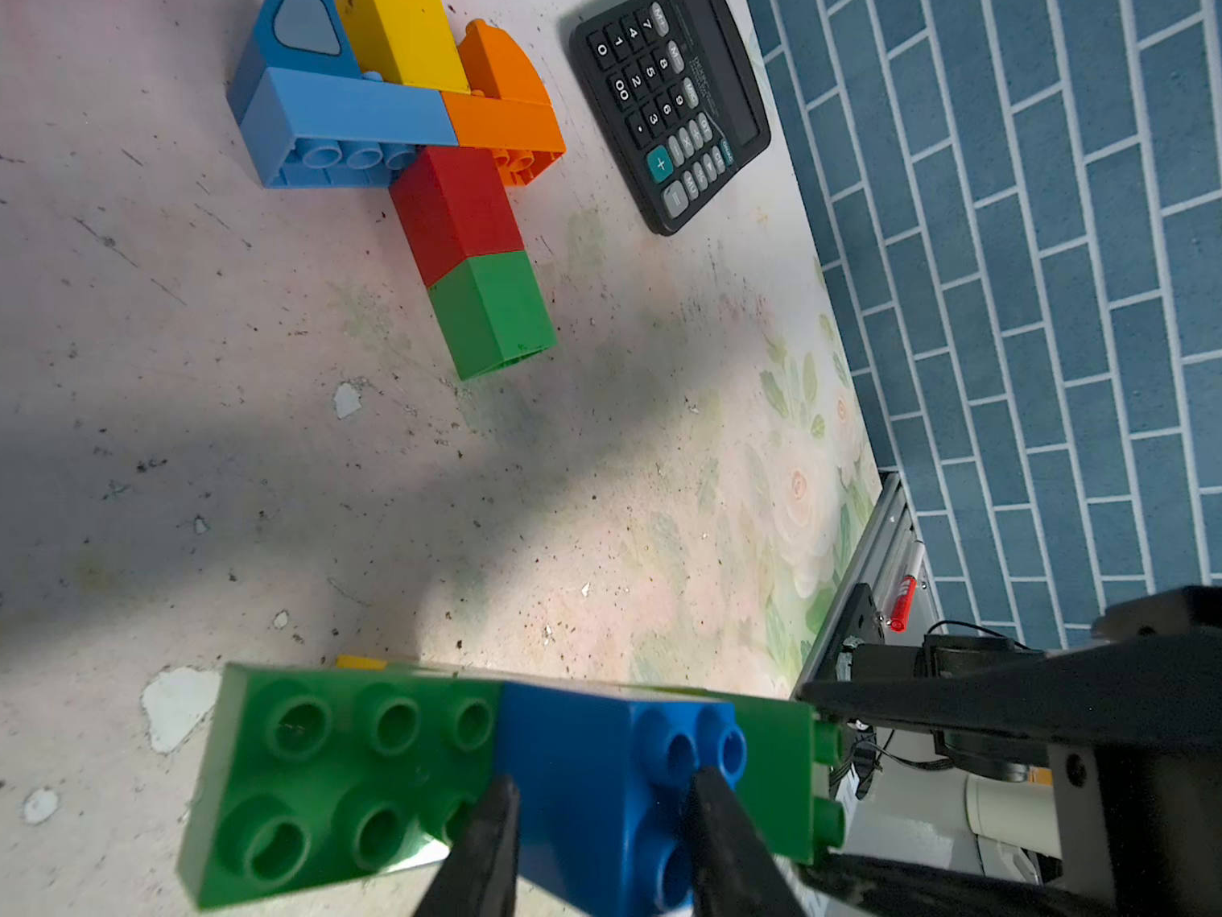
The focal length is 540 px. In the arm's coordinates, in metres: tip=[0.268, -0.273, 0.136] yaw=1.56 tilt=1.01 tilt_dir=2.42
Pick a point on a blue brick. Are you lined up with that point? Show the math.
Blue brick: pixel (574, 737)
Going straight down, the gripper lands at: (602, 776)
Gap right in the image ≈ -0.004 m
Gap up in the image ≈ 0.006 m
Image right, in the arm's axes = (cos(yaw), sin(yaw)) = (cos(1.56), sin(1.56)) = (0.011, 1.000)
Image up, in the arm's axes = (-sin(yaw), cos(yaw)) = (-1.000, 0.011)
Move = gap right × image right + gap up × image up = -0.004 × (0.011, 1.000) + 0.006 × (-1.000, 0.011) = (-0.006, -0.004) m
New position = tip + move = (0.268, -0.273) + (-0.006, -0.004) = (0.262, -0.277) m
Distance to move = √((-0.006)² + (-0.004)²) = 0.007 m
Lined up (within 0.02 m)? 0.007 < 0.02, so yes
